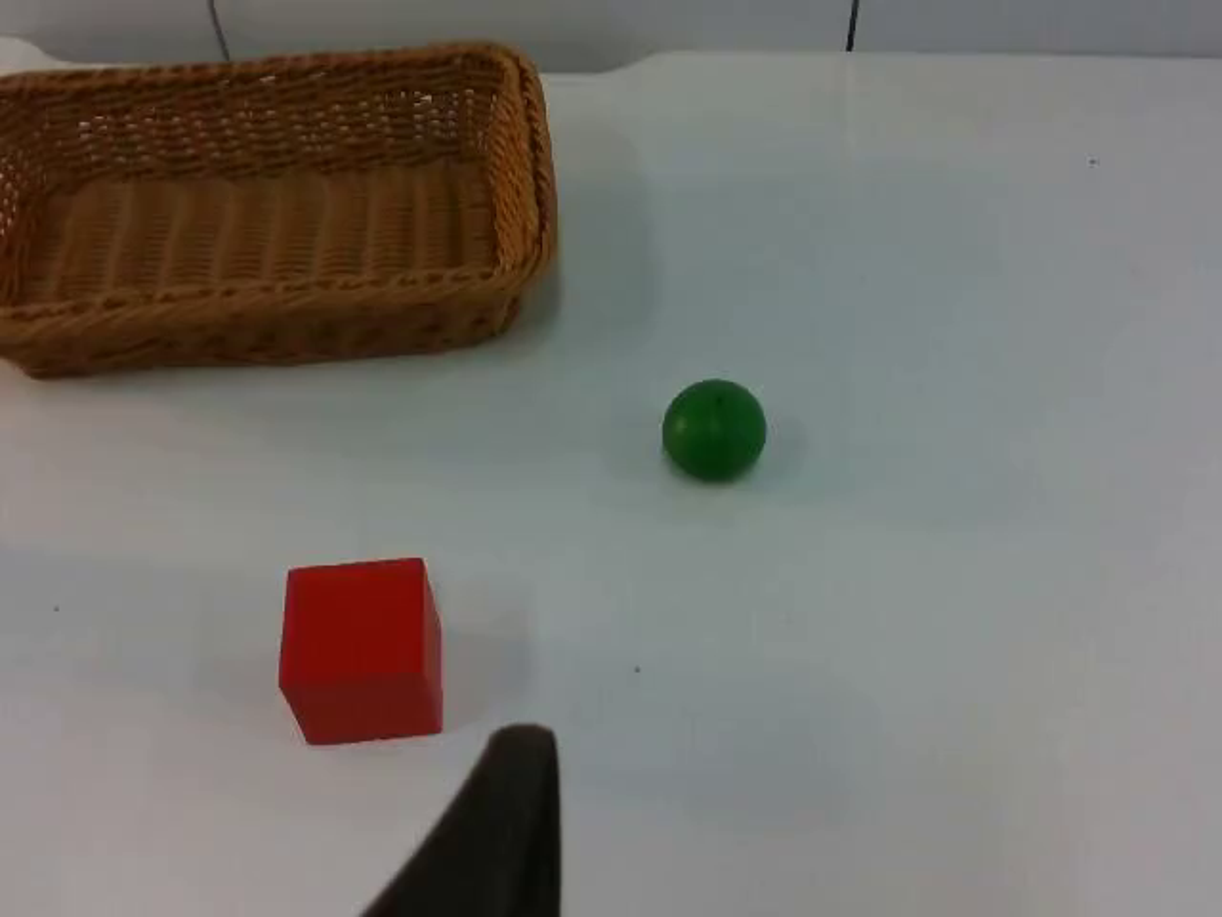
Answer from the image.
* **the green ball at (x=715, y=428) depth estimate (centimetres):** 48.3
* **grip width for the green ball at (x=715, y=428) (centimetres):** 4.5
